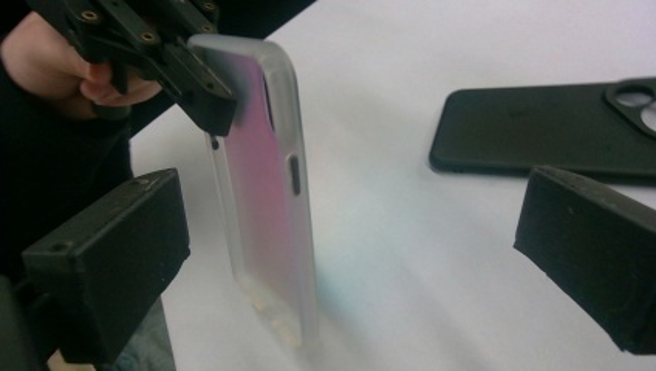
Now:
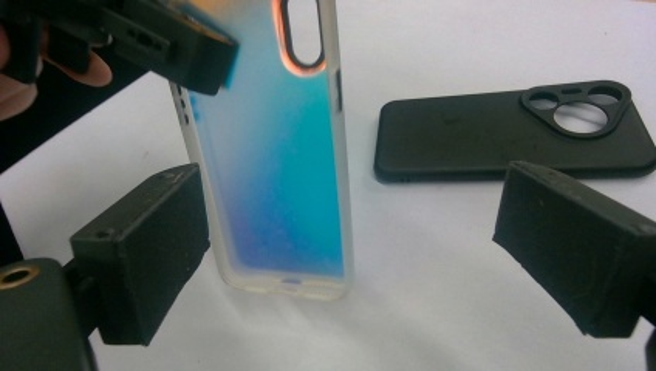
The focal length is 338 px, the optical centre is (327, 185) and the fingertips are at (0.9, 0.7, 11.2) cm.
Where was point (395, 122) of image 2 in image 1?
[458, 112]
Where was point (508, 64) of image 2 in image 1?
[603, 51]
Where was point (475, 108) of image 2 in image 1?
[548, 101]
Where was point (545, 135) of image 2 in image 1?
[625, 135]
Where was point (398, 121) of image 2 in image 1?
[462, 110]
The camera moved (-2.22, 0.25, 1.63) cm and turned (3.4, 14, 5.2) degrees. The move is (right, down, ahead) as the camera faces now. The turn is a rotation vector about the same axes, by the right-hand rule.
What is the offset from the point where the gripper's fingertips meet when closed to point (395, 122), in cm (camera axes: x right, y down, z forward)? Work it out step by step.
In image 1: (458, 112)
Lens distortion: small
Without the rotation = (458, 112) rotated by (-3.4, -14, -5.2) degrees = (363, 129)
Disparity in x = 363 - 395 = -32 px
Pixels from centre = 363 - 327 = 36 px
Depth = (focal length × move right - pixels from centre × move ahead) / disparity = (338 × (-2.22) - 36 × 1.63) / (-32) = (-750.36 - 58.68) / (-32) = -809.04 / (-32) = 25.3 cm
Right of the camera = (x - centre x) × depth / focal length = (395 - 327) × 25.3 / 338 = 5.1 cm
Down from the camera = (y - centre y) × depth / focal length = (122 - 185) × 25.3 / 338 = -4.7 cm
Offset = (right, down, depth) - fingertips = (5.1, -4.7, 25.3) - (0.9, 0.7, 11.2) = (4.2, -5.4, 14.1) cm
Would the fingertips close on that exact spot? no
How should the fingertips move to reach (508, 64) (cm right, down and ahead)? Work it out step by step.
In image 1: (603, 51)
Lens distortion: small
Without the rotation = (603, 51) rotated by (-3.4, -14, -5.2) degrees = (473, 73)
Disparity in x = 473 - 508 = -35 px
Pixels from centre = 473 - 327 = 146 px
Depth = (focal length × move right - pixels from centre × move ahead) / disparity = (338 × (-2.22) - 146 × 1.63) / (-35) = (-750.36 - 237.98) / (-35) = -988.34 / (-35) = 28.2 cm
Right of the camera ≈ 15.3 cm
Down from the camera ≈ -10.2 cm
Offset = (right, down, depth) - fingertips = (15.3, -10.2, 28.2) - (0.9, 0.7, 11.2) = (14.4, -10.9, 17.0) cm
Would the fingertips close on that exact spot? no
